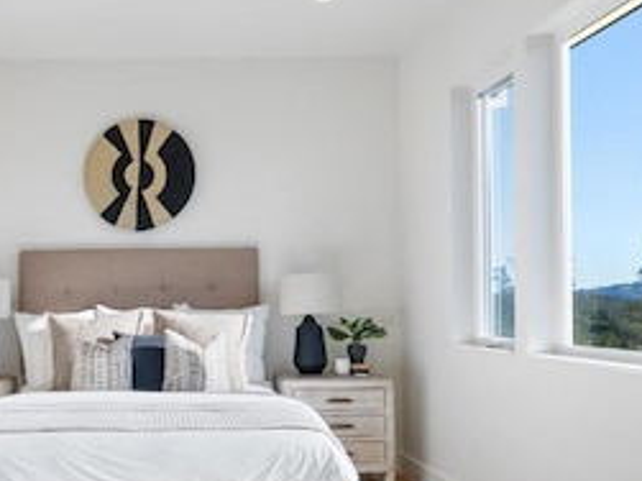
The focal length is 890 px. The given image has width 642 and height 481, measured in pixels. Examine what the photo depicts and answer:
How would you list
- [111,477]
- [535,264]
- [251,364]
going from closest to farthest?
1. [111,477]
2. [535,264]
3. [251,364]

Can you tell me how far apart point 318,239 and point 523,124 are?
6.29 feet

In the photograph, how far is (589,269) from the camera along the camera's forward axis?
3916mm

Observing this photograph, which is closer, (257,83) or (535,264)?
(535,264)

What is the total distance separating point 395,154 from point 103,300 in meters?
2.09

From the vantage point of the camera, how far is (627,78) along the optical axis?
366 centimetres

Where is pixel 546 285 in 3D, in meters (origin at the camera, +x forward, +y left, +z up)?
(4.12, -0.94, -0.20)

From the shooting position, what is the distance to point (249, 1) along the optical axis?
4.75m

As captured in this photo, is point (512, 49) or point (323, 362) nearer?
point (512, 49)

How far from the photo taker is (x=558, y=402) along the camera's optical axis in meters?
3.78

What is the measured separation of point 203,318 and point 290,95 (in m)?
1.67

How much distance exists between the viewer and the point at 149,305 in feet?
17.9

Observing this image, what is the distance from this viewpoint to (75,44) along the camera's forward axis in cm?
525

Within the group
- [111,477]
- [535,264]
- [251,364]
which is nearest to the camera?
[111,477]

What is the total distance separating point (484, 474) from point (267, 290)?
6.08ft

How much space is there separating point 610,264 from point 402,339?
7.37 feet

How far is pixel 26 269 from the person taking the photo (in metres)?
5.32

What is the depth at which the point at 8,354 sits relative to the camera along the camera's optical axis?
531 centimetres

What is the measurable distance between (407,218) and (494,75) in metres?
1.31

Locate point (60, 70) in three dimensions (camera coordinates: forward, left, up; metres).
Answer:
(5.54, 1.65, 1.09)

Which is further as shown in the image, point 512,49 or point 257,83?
point 257,83

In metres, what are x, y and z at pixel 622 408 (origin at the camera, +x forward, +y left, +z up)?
(3.30, -1.01, -0.59)

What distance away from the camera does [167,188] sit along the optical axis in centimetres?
559
